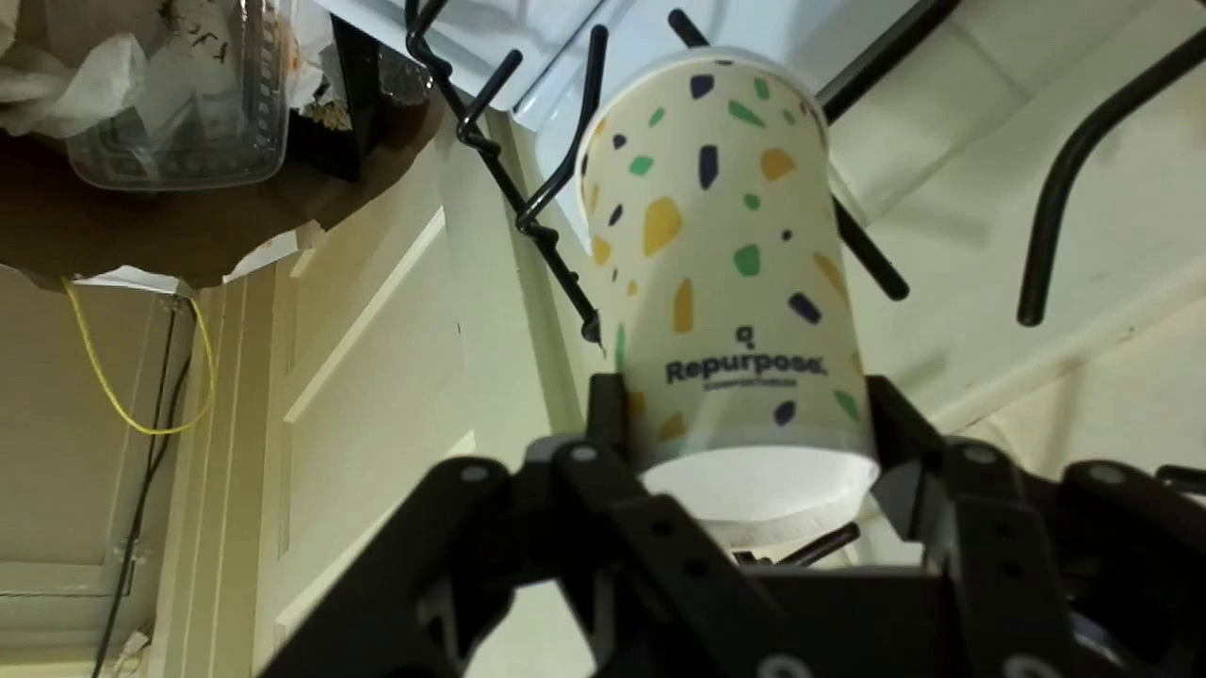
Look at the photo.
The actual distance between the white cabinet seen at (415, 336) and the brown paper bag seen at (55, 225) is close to 523 millimeters.
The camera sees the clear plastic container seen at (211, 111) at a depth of 606 millimeters.
